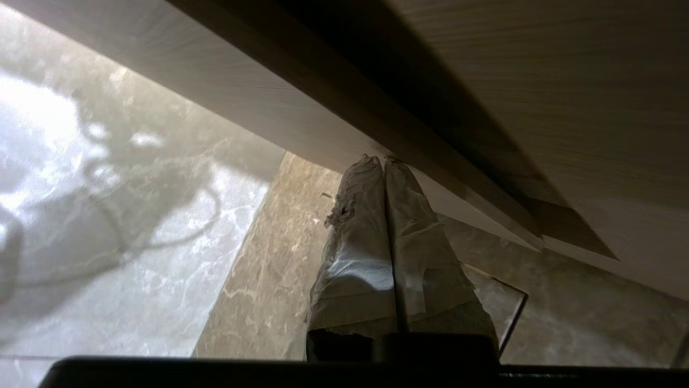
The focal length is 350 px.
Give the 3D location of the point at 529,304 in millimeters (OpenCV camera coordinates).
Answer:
(131, 78, 246)

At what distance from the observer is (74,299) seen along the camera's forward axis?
505 mm

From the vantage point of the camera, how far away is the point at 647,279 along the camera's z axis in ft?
0.631

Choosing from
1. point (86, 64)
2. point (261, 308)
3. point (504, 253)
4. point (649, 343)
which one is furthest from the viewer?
point (261, 308)

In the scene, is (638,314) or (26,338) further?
(26,338)

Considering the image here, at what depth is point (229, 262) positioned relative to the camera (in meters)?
0.623

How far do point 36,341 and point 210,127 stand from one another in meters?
0.393

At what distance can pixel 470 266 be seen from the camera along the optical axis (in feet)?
0.938

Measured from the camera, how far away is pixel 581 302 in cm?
22.4

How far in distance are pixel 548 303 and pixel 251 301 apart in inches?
16.76

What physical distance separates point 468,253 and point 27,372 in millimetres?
632

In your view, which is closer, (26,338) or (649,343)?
(649,343)

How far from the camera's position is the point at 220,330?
585mm

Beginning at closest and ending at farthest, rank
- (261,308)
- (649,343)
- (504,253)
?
(649,343) < (504,253) < (261,308)

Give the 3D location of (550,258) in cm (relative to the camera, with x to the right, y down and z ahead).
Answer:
(14.5, 4.4, 24.3)

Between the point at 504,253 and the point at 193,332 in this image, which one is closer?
the point at 504,253

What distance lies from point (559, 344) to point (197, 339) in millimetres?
601

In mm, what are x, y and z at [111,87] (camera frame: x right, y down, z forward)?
(-269, -124, 396)

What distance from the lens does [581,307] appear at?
0.224m

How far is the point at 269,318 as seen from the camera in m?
0.489

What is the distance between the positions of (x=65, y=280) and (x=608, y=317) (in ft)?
2.060

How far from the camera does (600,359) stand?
212 millimetres

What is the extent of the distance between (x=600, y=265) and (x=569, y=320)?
43 mm
